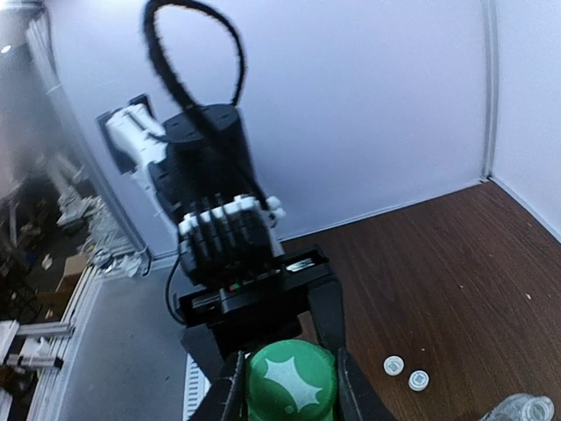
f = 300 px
the white cap at <394, 364> observed depth ... 404 millimetres.
side offset the white cap at <394, 364> ... Right 171 millimetres.
the green cap at <291, 381> distance from viewpoint ... 78 millimetres.
